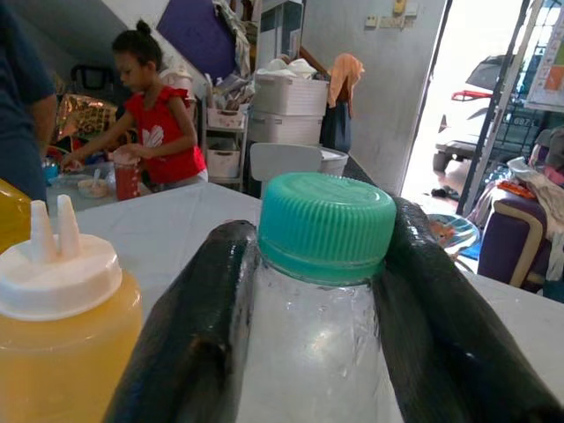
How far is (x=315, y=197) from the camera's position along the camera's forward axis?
0.072 m

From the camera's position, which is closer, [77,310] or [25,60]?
[77,310]

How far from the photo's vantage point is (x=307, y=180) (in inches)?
3.20

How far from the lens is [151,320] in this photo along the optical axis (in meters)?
0.064

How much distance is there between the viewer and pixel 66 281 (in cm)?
11.8

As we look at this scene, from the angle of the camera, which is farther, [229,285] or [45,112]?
[45,112]

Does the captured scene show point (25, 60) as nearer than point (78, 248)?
No

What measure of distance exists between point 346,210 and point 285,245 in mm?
15

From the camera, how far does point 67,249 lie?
0.125 metres

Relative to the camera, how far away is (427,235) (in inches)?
3.07

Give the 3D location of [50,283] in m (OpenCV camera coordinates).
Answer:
(-0.075, 0.025, 0.116)

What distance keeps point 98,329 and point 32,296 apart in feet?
0.076

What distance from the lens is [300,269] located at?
2.88 inches

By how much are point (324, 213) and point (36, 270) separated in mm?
104

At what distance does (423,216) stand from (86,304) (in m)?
0.110

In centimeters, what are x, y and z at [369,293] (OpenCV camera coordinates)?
(2.0, 2.0, 8.1)

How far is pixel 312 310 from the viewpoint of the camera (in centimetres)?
8.0

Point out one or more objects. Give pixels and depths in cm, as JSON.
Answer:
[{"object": "squeeze bottle", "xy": [61, 326], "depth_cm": 11.7}, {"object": "teal cap", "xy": [324, 224], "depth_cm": 6.9}]
